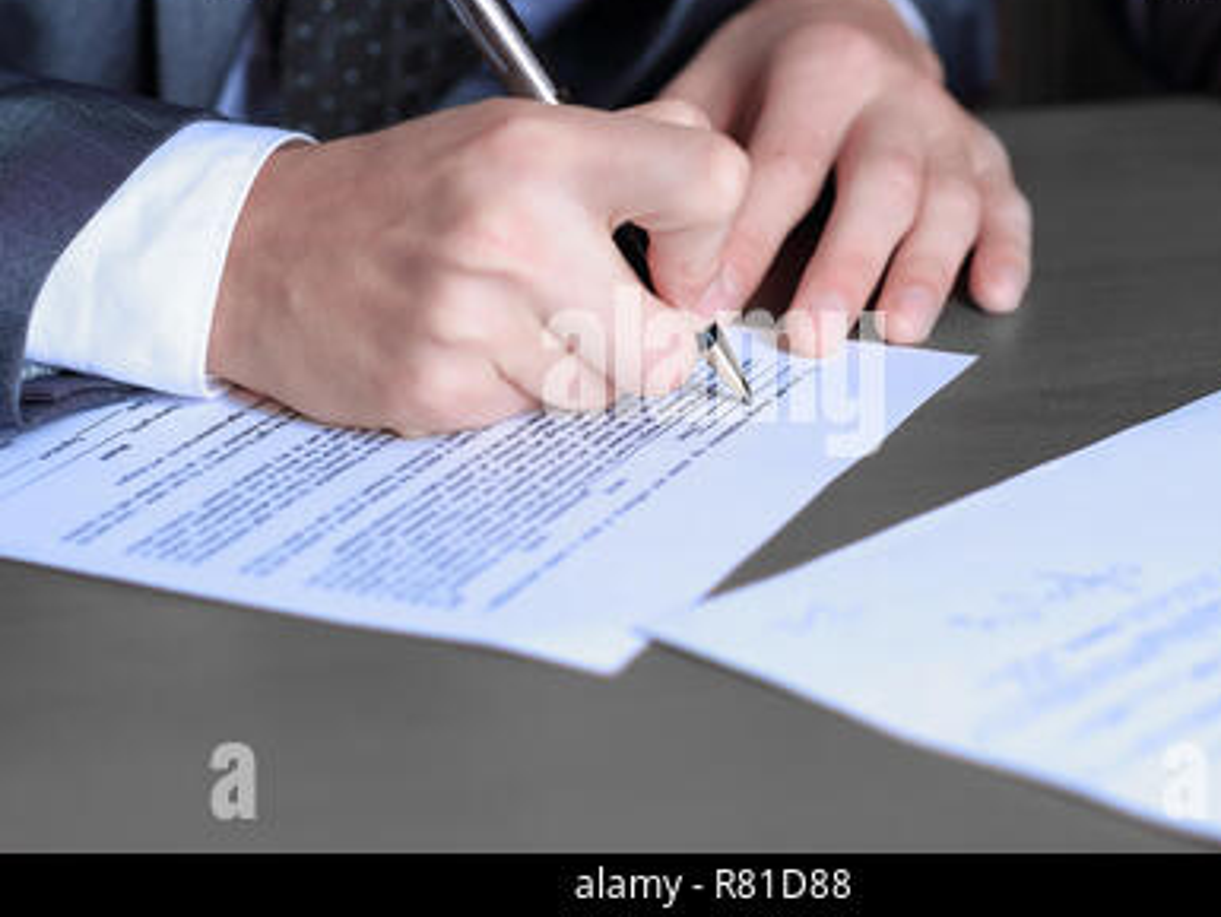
<question>From this vantage point, how far off is the shirt cuff at pixel (153, 264)? (in inches) A rough figure will do. Write numbers in words.</question>
<answer>twenty-one inches</answer>
